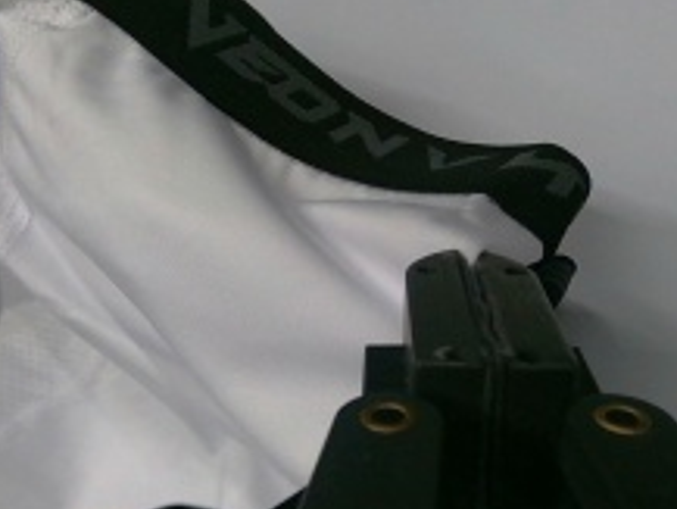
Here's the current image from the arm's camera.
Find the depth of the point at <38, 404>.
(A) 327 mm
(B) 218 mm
B
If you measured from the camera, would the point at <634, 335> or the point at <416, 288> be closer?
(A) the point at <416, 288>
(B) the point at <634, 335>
A
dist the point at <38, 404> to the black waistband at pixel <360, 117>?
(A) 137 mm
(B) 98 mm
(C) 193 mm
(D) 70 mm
A
